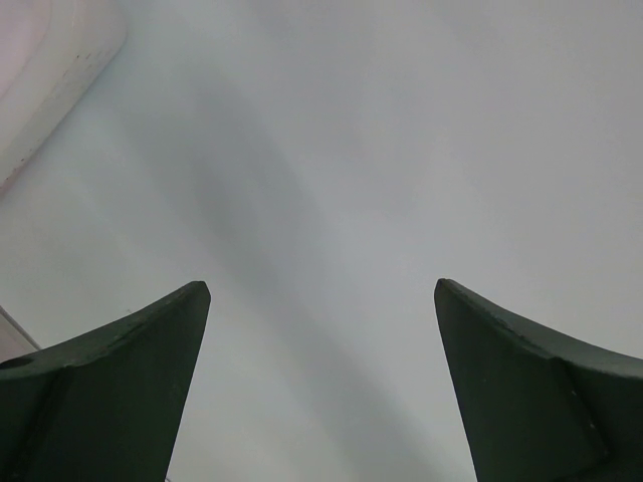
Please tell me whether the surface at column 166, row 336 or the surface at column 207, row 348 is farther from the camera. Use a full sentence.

Comparing the surface at column 166, row 336 with the surface at column 207, row 348, the object at greater depth is the surface at column 207, row 348.

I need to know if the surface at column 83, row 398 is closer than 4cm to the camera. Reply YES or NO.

NO.

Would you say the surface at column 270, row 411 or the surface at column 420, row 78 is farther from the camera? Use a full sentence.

From the camera's viewpoint, the farther of the surface at column 270, row 411 and the surface at column 420, row 78 is the surface at column 270, row 411.

